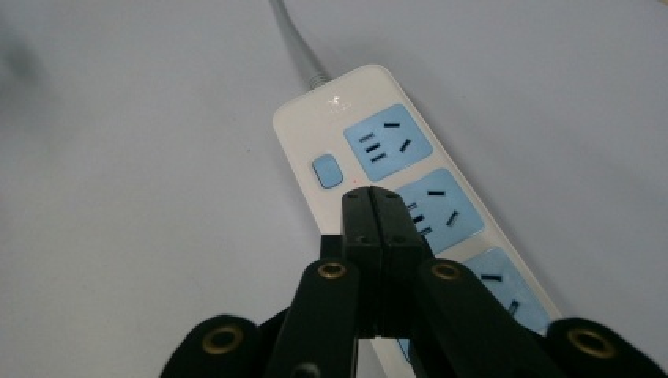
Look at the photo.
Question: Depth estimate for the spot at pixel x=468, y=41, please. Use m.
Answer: 0.214

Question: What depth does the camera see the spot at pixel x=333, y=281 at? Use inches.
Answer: 2.7

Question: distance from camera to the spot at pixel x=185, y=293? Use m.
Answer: 0.185

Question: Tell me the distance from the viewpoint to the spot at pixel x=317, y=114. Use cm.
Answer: 18.2

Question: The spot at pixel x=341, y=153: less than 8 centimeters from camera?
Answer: no

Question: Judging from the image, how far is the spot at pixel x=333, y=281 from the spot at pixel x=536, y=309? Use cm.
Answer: 10.4

